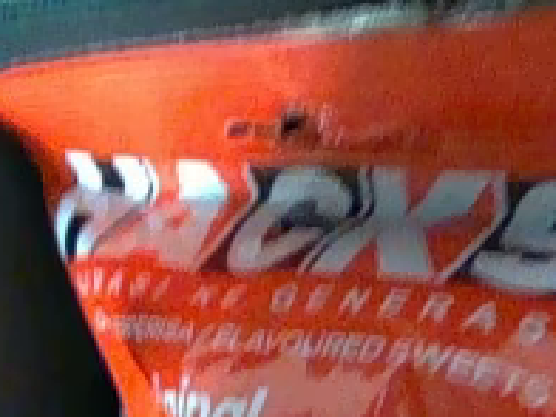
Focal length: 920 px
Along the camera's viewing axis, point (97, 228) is 144 millimeters out.
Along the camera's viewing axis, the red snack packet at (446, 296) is 114 millimeters out.
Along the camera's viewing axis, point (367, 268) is 121 millimeters out.
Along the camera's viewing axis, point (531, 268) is 111 millimeters out.
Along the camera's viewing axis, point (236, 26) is 116 millimeters out.
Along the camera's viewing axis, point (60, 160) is 150 millimeters out.
